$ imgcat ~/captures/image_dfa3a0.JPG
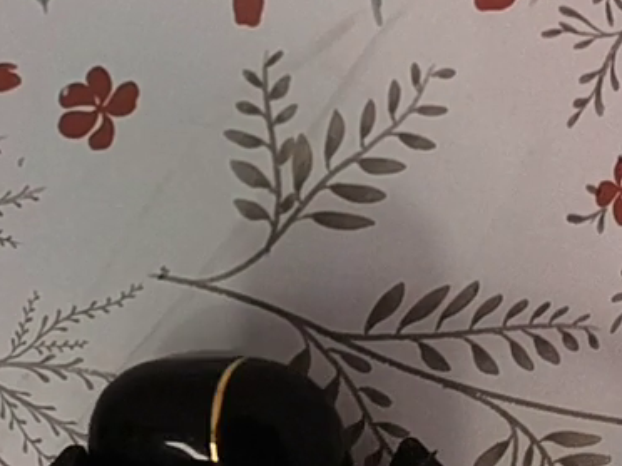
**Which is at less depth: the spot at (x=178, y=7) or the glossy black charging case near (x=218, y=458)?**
It looks like the glossy black charging case near (x=218, y=458) is nearer.

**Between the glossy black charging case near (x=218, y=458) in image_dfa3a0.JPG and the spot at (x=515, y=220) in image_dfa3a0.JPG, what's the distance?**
Straight line: 6.8 cm.

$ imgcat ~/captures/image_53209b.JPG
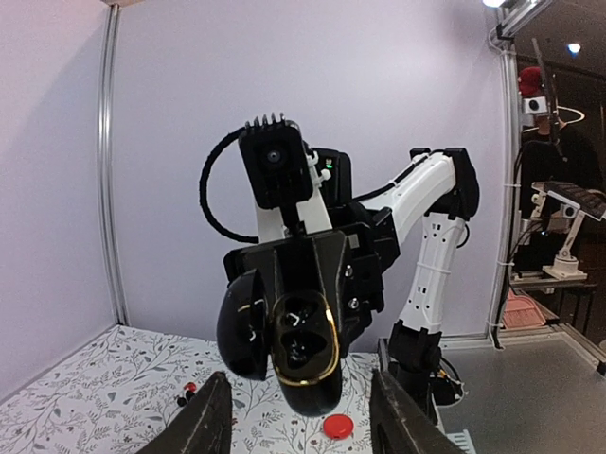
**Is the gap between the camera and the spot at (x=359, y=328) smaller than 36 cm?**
yes

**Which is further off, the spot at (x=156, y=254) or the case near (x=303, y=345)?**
The more distant is the spot at (x=156, y=254).

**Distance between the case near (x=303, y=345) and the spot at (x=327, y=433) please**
I get 43.8 cm.

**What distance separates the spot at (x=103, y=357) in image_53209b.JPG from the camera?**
The depth is 61.2 cm.

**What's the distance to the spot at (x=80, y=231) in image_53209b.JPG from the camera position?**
It's 69.5 cm away.

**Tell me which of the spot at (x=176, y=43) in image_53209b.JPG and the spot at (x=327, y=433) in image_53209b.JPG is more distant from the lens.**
The spot at (x=176, y=43) in image_53209b.JPG is more distant.

